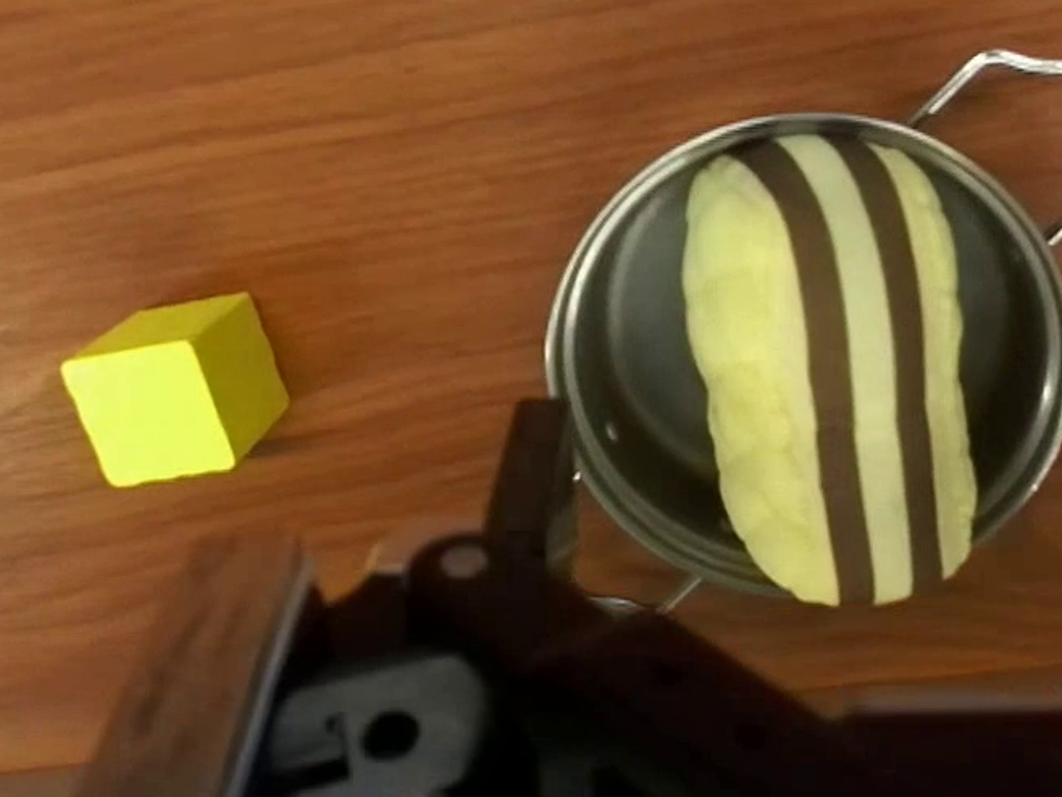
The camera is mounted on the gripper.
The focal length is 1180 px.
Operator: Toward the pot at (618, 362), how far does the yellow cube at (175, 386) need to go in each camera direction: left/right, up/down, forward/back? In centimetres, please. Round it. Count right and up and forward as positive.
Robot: +9, +0, +1
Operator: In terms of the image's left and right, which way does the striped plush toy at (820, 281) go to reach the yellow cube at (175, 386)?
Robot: left
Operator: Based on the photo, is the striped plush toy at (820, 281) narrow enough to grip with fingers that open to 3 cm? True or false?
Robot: false
